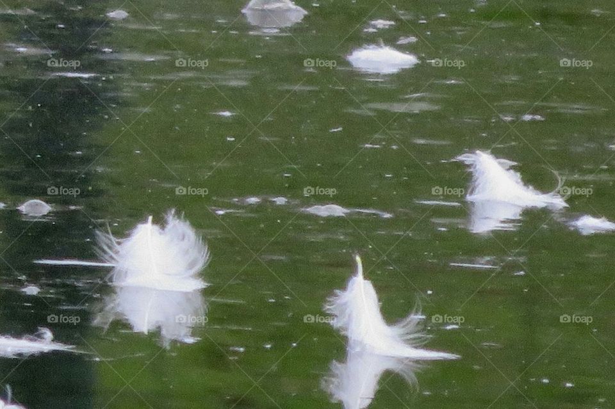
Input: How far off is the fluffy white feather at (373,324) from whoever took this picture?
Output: It's 435 millimetres away.
